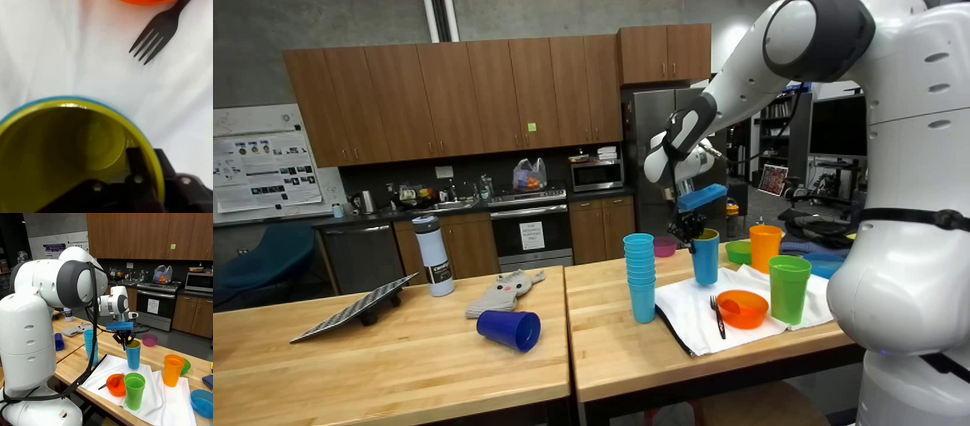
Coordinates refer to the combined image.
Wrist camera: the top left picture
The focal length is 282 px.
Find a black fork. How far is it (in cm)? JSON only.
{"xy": [161, 32], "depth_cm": 26.9}
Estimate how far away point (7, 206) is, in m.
0.170
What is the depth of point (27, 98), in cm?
29.8
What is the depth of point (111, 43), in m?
0.279
